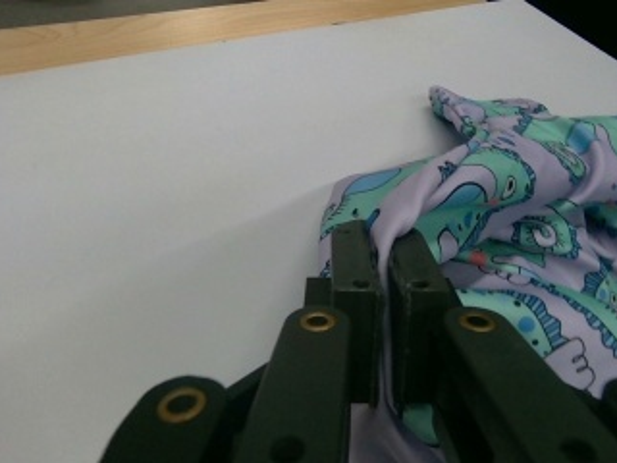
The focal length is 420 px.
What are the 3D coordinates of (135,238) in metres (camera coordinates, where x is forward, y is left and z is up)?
(0.215, 0.087, -0.003)

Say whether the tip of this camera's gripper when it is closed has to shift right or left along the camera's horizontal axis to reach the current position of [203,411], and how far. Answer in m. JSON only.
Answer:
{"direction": "left", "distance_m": 0.030}

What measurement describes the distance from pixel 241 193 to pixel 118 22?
243mm

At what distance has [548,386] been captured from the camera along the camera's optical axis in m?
0.055

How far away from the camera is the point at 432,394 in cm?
8.0

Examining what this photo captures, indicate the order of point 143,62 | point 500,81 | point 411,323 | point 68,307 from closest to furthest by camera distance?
1. point 411,323
2. point 68,307
3. point 143,62
4. point 500,81

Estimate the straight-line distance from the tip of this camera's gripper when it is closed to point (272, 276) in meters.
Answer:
0.106

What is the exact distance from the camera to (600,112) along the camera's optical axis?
0.362m

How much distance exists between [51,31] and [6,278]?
252mm

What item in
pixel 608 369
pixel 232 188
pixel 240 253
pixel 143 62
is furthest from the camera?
pixel 143 62

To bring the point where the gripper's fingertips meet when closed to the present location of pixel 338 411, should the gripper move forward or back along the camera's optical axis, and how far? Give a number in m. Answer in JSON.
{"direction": "back", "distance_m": 0.060}

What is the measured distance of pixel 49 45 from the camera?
0.338m

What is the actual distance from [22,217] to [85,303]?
0.207 ft

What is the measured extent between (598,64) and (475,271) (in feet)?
1.257

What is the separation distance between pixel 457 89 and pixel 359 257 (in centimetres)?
30.7

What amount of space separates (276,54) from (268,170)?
0.135m

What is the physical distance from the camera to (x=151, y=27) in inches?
14.76

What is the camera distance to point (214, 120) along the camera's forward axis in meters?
0.280

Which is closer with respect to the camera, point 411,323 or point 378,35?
point 411,323

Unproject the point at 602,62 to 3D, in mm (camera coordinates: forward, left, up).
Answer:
(430, -316, 182)

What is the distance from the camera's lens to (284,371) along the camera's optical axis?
0.061 meters

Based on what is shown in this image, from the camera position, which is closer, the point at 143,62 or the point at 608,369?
the point at 608,369

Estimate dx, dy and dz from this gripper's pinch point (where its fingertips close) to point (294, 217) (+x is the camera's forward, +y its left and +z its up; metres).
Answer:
(0.125, 0.023, 0.016)

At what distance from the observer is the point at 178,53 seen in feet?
1.060

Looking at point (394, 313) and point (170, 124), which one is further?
point (170, 124)

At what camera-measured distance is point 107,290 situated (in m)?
0.196

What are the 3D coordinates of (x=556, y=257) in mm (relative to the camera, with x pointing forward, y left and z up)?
(202, -124, -13)
